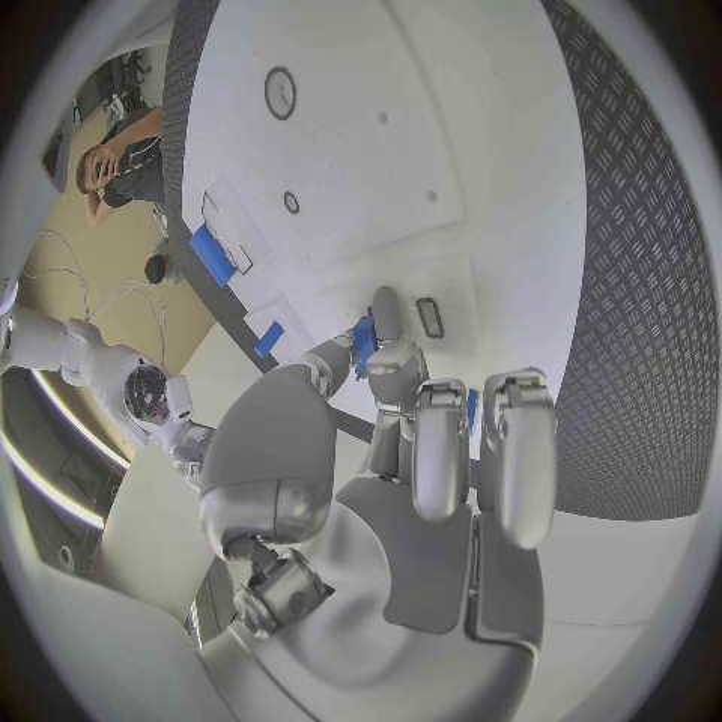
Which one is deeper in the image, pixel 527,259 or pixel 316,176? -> pixel 316,176
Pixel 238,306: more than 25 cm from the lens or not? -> Yes.
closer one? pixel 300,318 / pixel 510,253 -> pixel 510,253
